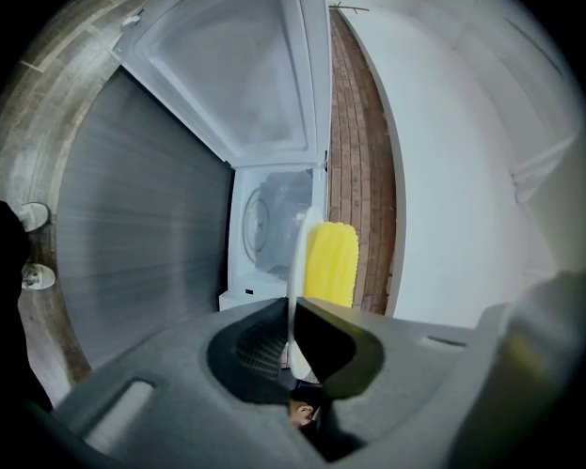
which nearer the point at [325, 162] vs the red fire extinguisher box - Red fire extinguisher box not visible.
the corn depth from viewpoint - 12.9 centimeters.
